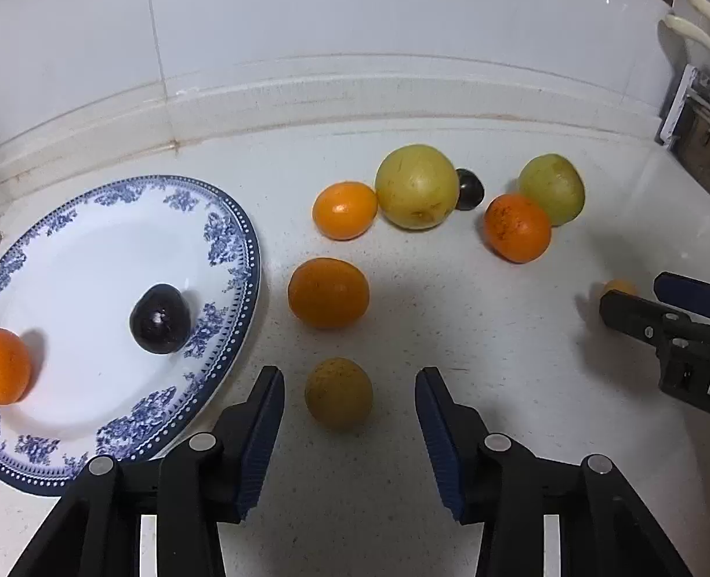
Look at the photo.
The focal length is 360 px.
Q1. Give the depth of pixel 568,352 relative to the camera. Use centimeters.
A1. 15.7 centimeters.

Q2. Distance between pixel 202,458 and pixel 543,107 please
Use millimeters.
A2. 449 millimeters.

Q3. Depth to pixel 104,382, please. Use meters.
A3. 0.131 meters.

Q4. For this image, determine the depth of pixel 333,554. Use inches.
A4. 3.9 inches.

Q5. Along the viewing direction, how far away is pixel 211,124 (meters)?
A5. 0.275 meters.

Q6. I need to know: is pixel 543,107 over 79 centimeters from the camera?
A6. Nope.

